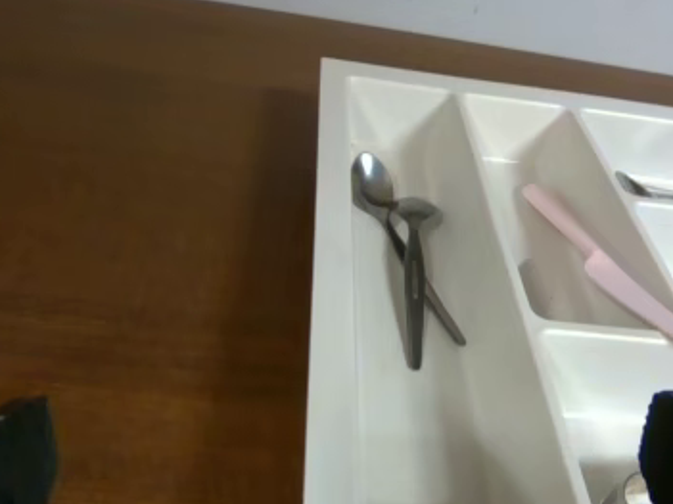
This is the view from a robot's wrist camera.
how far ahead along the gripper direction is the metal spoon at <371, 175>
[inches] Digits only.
11.2
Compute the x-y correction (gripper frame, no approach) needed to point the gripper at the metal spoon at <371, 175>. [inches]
right: 0.4, then down: 3.1
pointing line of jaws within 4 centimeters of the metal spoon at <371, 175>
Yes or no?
no
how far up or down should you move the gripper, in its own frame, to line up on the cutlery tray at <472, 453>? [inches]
down: 5.6
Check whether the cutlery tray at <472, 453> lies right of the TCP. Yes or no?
yes
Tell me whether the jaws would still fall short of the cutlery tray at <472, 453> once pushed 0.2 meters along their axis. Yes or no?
no
